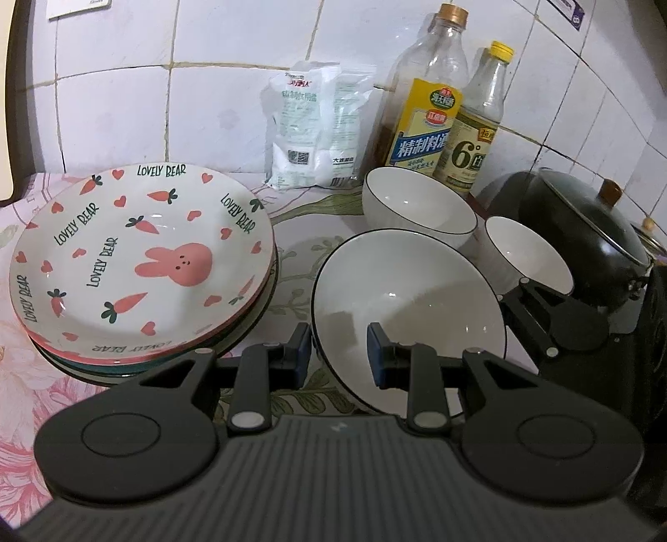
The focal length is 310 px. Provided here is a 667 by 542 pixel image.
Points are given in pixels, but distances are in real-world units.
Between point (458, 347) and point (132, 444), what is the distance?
0.599 feet

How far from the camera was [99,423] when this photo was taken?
4.8cm

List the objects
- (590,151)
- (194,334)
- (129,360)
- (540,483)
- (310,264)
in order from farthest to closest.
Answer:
(590,151) > (310,264) > (194,334) > (129,360) > (540,483)

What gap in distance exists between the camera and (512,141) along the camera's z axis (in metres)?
0.445

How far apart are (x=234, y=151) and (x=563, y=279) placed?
404mm

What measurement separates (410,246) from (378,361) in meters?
0.115

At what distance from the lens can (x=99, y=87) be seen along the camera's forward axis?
22.9cm

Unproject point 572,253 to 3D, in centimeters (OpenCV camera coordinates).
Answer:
(31.7, -0.6, 32.9)

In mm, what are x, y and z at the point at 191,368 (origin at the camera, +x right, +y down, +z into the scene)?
(-45, 34, 84)

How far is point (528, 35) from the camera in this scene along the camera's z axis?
1.009ft

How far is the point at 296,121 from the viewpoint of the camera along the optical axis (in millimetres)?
298

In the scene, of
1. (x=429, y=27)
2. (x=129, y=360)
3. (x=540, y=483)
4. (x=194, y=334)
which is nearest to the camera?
(x=540, y=483)

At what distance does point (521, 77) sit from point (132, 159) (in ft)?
1.842

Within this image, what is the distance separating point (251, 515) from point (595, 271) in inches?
17.84

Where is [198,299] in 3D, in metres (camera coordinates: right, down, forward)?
(-0.088, 0.026, 0.184)

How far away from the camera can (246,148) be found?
1.145 feet

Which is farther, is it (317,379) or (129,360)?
(317,379)

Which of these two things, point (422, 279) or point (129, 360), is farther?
point (422, 279)

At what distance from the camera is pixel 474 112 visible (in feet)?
1.111

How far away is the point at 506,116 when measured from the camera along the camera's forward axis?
0.408 m

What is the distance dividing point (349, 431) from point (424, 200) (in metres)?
0.314

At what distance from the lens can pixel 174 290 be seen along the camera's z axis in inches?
7.24

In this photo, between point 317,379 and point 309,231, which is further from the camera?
point 309,231
